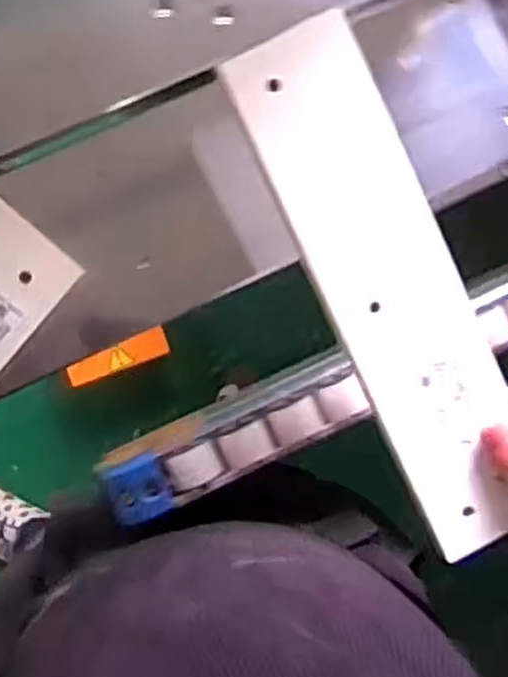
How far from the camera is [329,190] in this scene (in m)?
0.461

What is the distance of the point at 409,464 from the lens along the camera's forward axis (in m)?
0.493

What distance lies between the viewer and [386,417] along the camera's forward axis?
487mm

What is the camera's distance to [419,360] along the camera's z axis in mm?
485

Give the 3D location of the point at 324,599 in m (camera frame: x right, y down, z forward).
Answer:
(0.037, 0.137, 0.425)

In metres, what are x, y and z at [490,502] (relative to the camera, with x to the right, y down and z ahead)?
(0.144, 0.100, 0.500)

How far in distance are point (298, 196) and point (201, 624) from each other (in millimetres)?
239

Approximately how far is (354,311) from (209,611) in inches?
7.34

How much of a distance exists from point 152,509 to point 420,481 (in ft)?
0.580

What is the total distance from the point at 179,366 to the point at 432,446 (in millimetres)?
952

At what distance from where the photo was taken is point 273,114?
0.447 meters

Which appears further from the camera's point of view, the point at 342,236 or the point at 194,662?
the point at 342,236

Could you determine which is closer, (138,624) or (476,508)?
(138,624)

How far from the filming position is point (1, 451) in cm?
135.9

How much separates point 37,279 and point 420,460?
0.255m

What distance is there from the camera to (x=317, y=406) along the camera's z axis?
22.07 inches

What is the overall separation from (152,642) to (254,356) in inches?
40.50

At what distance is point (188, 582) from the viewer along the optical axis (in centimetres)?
43.8

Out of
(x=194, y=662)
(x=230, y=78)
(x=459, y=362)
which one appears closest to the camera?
(x=194, y=662)

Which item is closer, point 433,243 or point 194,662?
point 194,662

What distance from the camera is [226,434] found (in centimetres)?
55.1

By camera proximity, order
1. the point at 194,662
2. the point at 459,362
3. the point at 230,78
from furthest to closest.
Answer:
the point at 459,362 → the point at 230,78 → the point at 194,662

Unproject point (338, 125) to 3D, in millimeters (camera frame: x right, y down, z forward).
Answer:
(48, -123, 458)
